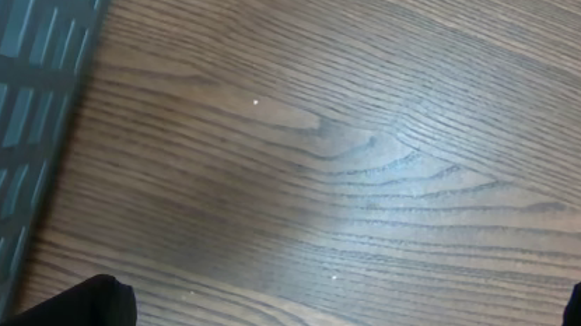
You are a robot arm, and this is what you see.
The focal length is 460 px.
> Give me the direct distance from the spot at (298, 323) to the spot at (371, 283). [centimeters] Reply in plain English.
The direct distance between the spot at (298, 323) and the spot at (371, 283) works out to 5.5 cm.
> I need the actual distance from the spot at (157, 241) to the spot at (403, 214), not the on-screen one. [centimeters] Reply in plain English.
The spot at (403, 214) lies at a distance from the spot at (157, 241) of about 16.2 cm.
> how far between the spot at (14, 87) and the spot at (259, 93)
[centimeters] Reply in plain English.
distance from the spot at (14, 87) to the spot at (259, 93) is roughly 13.9 cm
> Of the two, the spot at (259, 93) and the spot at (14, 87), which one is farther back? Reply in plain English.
From the camera's viewpoint, the farther of the spot at (259, 93) and the spot at (14, 87) is the spot at (259, 93).
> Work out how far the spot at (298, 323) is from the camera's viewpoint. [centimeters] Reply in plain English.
The spot at (298, 323) is at a depth of 30.9 cm.
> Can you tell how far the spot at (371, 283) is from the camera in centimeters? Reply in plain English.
The spot at (371, 283) sits 30.9 cm from the camera.
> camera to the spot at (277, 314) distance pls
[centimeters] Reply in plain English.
The spot at (277, 314) has a depth from the camera of 30.8 cm.
